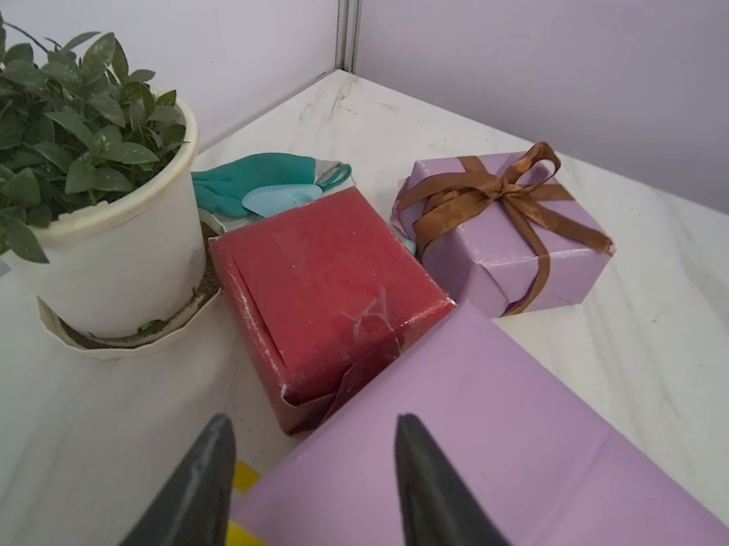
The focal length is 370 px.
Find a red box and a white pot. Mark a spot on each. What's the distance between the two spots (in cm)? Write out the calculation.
Red box: at (334, 296), depth ~ 25.7 cm
White pot: at (121, 273), depth ~ 25.4 cm
Gap across the image ~ 14.7 cm
Depth gap = 25.7 - 25.4 = 0.3 cm
Straight-line distance = sqrt(gap across the image**2 + depth gap**2) = sqrt(14.7**2 + 0.3**2) = 14.7 cm
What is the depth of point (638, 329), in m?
0.338
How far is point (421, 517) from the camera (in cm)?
8.0
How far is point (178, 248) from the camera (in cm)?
28.9
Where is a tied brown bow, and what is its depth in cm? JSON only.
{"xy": [461, 193], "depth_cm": 32.3}
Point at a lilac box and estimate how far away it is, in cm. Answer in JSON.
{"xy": [571, 492], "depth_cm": 13.1}
